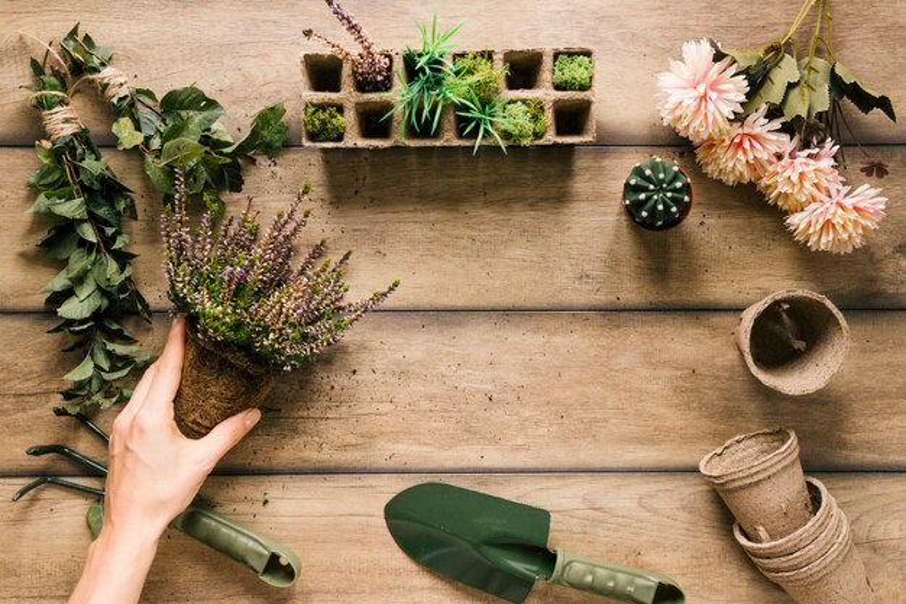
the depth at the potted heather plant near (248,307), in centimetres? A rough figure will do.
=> 81
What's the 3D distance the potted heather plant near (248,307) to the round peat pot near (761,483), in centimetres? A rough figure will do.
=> 41
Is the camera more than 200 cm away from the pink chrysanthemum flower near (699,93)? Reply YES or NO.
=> NO
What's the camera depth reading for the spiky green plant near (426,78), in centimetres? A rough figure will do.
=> 83
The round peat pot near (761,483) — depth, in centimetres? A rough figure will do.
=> 84
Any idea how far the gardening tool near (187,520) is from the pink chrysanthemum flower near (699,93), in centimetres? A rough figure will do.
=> 52
